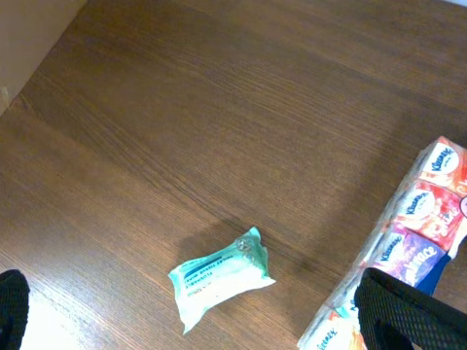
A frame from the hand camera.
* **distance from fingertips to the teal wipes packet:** 25.4 cm.
